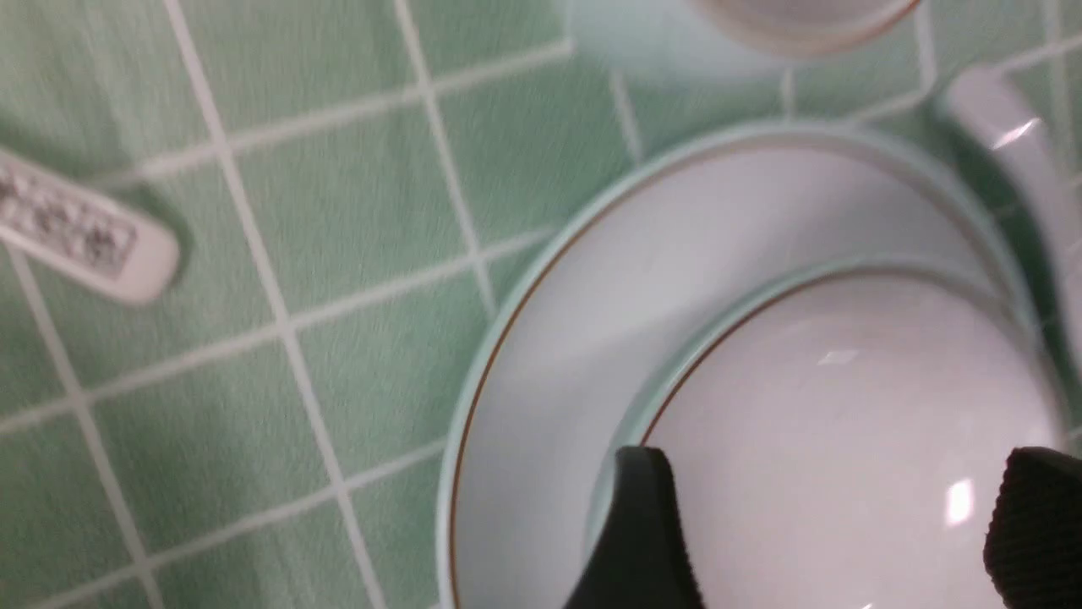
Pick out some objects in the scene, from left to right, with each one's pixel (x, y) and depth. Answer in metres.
1. white plastic utensil: [120, 253]; 0.145 m
2. white plastic utensil: [987, 110]; 0.208 m

